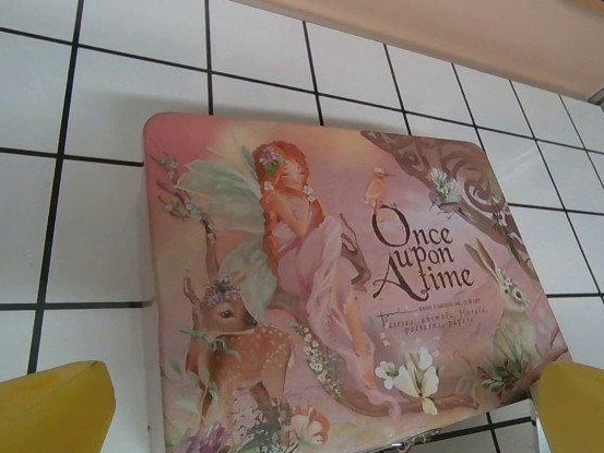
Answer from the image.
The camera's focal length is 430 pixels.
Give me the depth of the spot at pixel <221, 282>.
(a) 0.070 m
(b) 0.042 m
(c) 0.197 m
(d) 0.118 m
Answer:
(c)
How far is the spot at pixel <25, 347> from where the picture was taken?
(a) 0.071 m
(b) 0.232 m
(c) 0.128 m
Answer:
(b)
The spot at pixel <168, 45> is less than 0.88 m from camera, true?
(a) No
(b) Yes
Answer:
(b)
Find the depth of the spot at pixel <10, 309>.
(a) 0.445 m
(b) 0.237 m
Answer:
(b)
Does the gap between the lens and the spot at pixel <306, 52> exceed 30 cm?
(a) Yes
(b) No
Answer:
(a)
